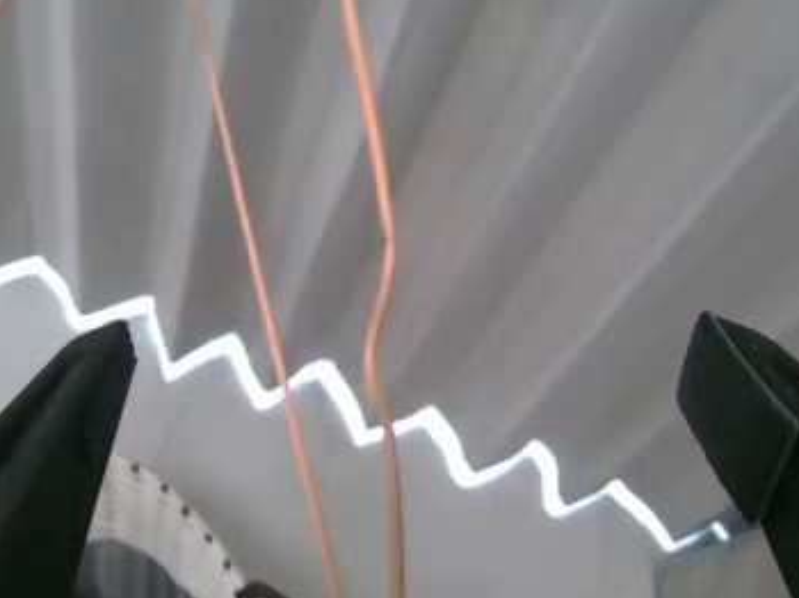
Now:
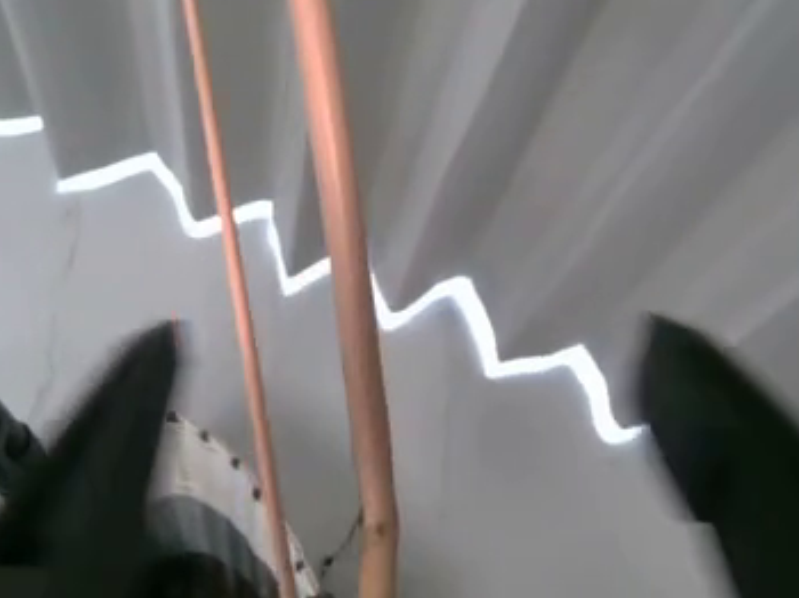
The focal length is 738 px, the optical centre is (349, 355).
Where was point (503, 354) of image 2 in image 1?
[368, 423]
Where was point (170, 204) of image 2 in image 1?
[54, 303]
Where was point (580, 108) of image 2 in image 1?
[415, 205]
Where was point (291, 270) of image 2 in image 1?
[174, 355]
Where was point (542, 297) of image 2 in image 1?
[396, 365]
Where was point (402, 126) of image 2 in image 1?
[274, 223]
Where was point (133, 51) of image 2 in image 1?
[28, 165]
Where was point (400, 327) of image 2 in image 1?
[278, 404]
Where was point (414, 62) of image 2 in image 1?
[282, 171]
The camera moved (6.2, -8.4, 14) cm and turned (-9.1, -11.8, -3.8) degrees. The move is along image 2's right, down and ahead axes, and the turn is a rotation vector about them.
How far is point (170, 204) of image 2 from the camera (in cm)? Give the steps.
Match in image 1: (54, 303)
Lens distortion: small
With the camera's turn undone = (54, 303) rotated by (9.1, 11.8, 3.8) degrees = (222, 175)
Disparity in x = 222 − 170 = 52 px
Pixels from centre = 222 − 349 = -127 px
Depth = (focal length × move right − pixels from centre × move ahead) ÷ disparity = (738 × 6.2 − (-127) × 14) ÷ 52 = (4575.6 − (-1778)) ÷ 52 = 6353.6 ÷ 52 = 122.2 cm
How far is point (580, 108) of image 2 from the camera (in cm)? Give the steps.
Match in image 1: (415, 205)
Lens distortion: small
With the camera's turn undone = (415, 205) rotated by (9.1, 11.8, 3.8) degrees = (596, 78)
Disparity in y = 78 − 108 = -30 px
Pixels from centre = 78 − 355 = -277 px
Depth = (focal length × move down − pixels from centre × move ahead) ÷ disparity = (738 × (-8.4) − (-277) × 14) ÷ (-30) = (-6199.2 − (-3878)) ÷ (-30) = -2321.2 ÷ (-30) = 77.4 cm
